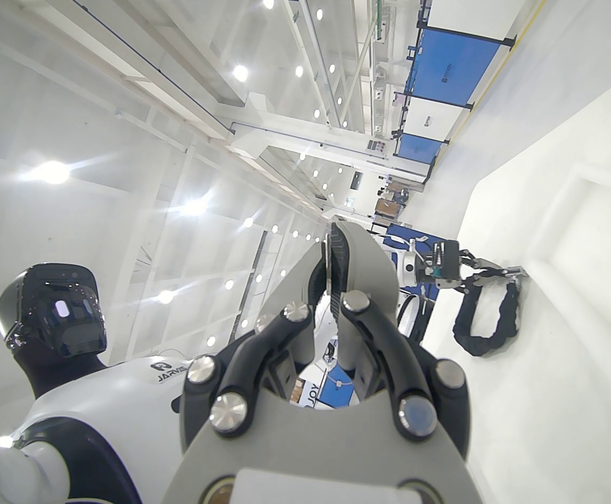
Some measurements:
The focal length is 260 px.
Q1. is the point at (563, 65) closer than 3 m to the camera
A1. Yes.

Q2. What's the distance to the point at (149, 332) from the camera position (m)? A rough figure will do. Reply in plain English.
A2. 3.7 m.

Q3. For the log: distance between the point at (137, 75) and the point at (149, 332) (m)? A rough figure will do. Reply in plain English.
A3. About 3.2 m apart.

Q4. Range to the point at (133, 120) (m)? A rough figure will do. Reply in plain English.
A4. About 2.5 m from the camera.

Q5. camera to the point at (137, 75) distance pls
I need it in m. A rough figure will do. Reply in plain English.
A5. Estimated at 2.1 m.

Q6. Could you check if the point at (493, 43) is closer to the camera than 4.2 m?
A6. Yes.

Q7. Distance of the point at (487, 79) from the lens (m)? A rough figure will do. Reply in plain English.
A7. Depth: 2.9 m.

